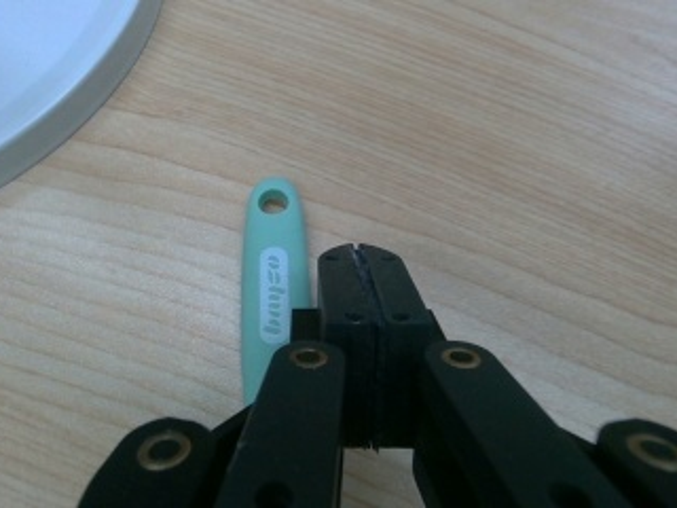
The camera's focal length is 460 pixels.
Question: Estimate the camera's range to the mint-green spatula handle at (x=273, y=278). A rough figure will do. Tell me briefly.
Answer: The mint-green spatula handle at (x=273, y=278) appears at a camera distance of 11 cm.

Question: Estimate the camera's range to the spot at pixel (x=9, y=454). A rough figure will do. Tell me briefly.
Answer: The spot at pixel (x=9, y=454) appears at a camera distance of 10 cm.

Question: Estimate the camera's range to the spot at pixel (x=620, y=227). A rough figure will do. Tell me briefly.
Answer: The spot at pixel (x=620, y=227) appears at a camera distance of 13 cm.

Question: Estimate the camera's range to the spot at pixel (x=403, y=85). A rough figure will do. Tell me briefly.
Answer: The spot at pixel (x=403, y=85) appears at a camera distance of 15 cm.

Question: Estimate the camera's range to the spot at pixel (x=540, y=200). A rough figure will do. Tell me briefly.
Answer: The spot at pixel (x=540, y=200) appears at a camera distance of 13 cm.

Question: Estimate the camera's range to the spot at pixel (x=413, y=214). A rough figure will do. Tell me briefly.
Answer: The spot at pixel (x=413, y=214) appears at a camera distance of 13 cm.

